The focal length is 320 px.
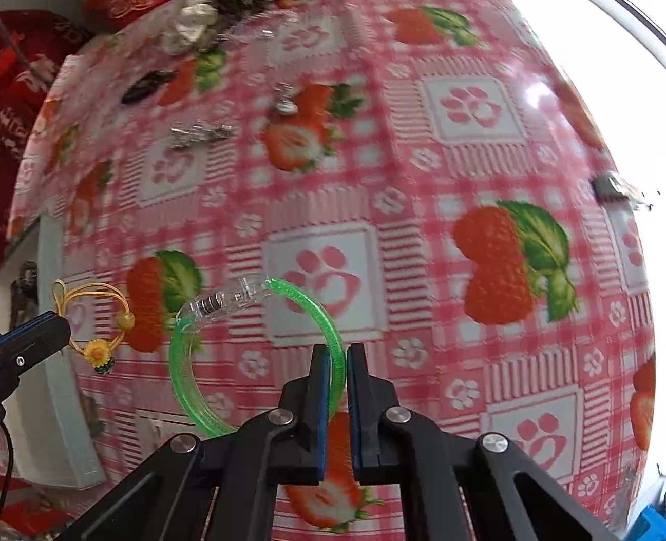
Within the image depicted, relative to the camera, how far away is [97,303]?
0.748ft

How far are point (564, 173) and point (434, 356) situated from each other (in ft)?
0.540

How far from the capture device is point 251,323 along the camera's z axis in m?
0.196

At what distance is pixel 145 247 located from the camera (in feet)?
0.747

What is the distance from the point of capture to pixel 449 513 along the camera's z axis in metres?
0.041

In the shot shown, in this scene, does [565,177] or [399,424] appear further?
[565,177]

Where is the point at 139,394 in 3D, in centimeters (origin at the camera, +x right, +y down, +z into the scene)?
(-15.3, 9.7, 20.1)

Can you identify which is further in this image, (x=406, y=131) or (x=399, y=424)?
(x=406, y=131)

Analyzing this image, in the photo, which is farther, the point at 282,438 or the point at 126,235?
the point at 126,235

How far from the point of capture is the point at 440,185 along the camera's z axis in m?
0.192

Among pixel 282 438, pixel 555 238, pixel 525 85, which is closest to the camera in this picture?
pixel 282 438

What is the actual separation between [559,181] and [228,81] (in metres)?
0.298

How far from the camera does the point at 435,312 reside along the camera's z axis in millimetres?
175

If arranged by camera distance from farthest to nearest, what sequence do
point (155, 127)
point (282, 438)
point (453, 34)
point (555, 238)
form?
point (155, 127) > point (453, 34) > point (555, 238) > point (282, 438)

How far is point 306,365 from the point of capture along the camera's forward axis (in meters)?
0.184

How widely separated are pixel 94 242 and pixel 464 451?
0.329 m

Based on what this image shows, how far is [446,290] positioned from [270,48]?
27.8 centimetres

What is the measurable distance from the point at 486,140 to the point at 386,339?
6.09 inches

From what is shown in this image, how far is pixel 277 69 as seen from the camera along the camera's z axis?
0.245m

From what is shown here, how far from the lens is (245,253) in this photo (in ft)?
0.681

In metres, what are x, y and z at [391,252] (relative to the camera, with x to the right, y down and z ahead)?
(0.035, -0.011, 0.189)

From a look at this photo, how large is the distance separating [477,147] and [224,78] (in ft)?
0.789

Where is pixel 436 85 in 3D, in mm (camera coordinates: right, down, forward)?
(81, -147, 210)
